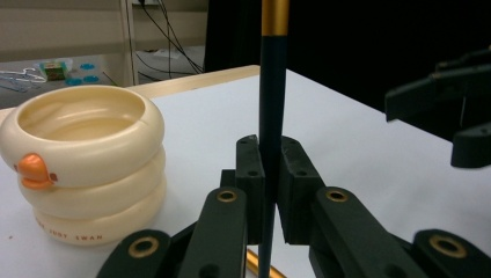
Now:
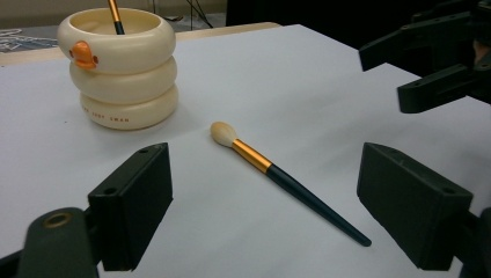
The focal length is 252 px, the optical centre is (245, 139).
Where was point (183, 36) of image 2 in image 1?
[163, 87]
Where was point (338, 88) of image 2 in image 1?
[343, 148]
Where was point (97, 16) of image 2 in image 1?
[60, 97]
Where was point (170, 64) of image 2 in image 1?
[158, 156]
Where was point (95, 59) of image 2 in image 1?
[53, 177]
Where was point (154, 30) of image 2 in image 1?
[138, 124]
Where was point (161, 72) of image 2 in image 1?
[147, 170]
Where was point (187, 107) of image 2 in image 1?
[177, 193]
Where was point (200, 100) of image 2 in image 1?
[193, 180]
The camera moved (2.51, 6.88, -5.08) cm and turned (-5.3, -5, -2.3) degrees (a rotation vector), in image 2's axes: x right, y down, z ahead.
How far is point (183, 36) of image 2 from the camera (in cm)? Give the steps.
Same point in image 1: (163, 87)
Lens distortion: small
Corrected for the turn = (163, 87) rotated by (5.3, 5, 2.3) degrees = (188, 61)
Parallax in y = 61 - 36 = 25 px
Pixels from centre = 61 - 139 = -78 px
Depth = (focal length × move down - pixels from centre × move ahead) / parallax = (252 × 6.88 - (-78) × (-5.08)) / 25 = (1733.76 - 396.24) / 25 = 1337.52 / 25 = 53.5 cm
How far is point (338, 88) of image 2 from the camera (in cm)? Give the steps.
Same point in image 1: (343, 148)
Lens distortion: small
Corrected for the turn = (343, 148) rotated by (5.3, 5, 2.3) degrees = (369, 129)
Parallax in y = 129 - 88 = 41 px
Pixels from centre = 129 - 139 = -10 px
Depth = (focal length × move down - pixels from centre × move ahead) / parallax = (252 × 6.88 - (-10) × (-5.08)) / 41 = (1733.76 - 50.8) / 41 = 1682.96 / 41 = 41.0 cm
